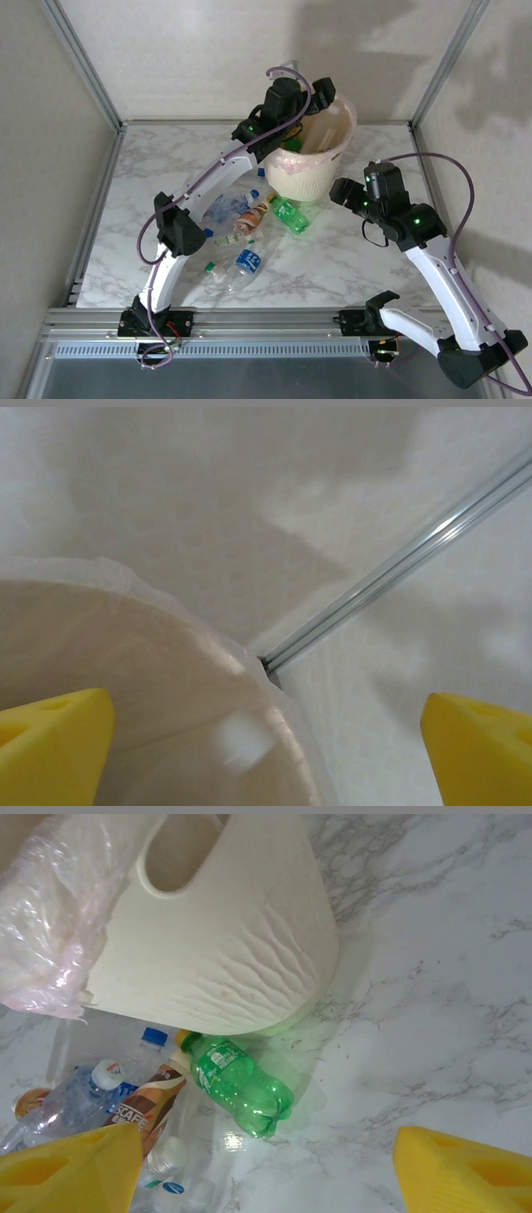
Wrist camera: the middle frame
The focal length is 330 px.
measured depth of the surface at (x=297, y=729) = 22 centimetres
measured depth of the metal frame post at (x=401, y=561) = 57 centimetres
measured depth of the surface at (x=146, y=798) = 29 centimetres
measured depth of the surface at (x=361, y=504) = 45 centimetres
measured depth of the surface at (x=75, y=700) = 8 centimetres
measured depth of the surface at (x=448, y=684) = 50 centimetres
